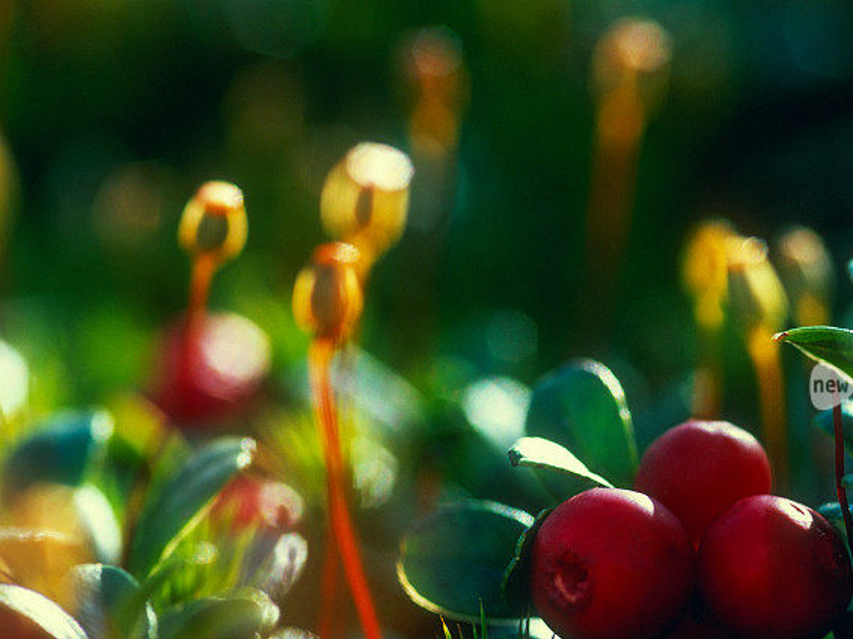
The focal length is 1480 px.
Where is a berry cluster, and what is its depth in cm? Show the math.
Location: (690, 565)
Opposite edges: (531, 580), (847, 556)
Size in pixels = √((847 − 531)² + (580 − 556)²) = 317 px
Actual size ≈ 1.5 cm
Distance from the camera = focal length × actual size / size in pixels = 1480 × 1.5 / 317 = 7.0 cm
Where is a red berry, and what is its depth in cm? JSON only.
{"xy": [611, 570], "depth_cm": 6.9}
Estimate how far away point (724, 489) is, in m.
0.076
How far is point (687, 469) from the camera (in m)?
0.076
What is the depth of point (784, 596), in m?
0.070
